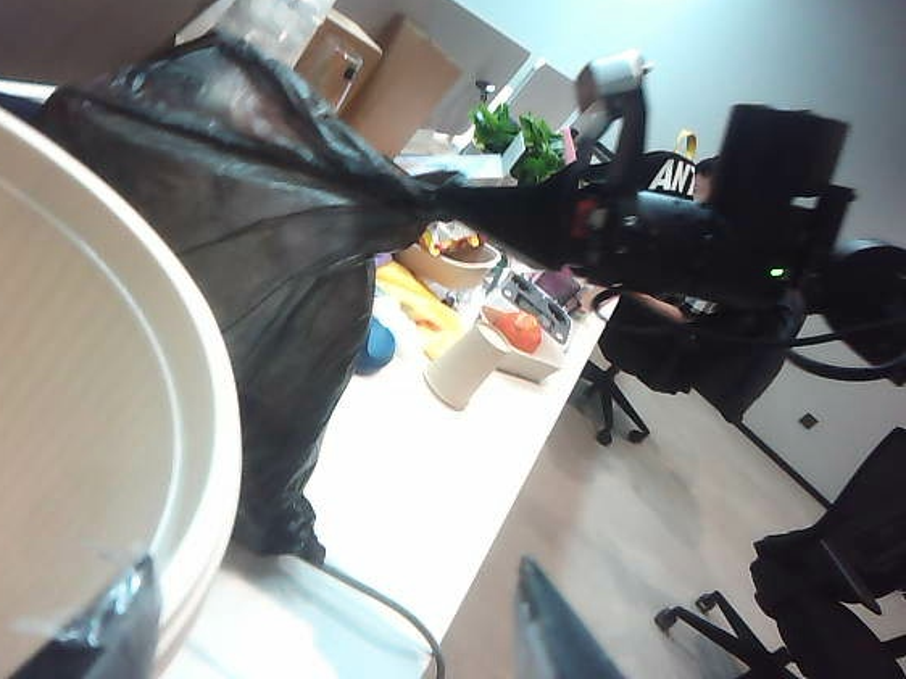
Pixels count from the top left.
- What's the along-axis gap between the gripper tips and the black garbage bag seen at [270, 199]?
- 32.4 centimeters
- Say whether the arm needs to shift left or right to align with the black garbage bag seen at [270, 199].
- left
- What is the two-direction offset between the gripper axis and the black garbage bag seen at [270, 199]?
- left by 7.0 centimeters, then down by 7.5 centimeters
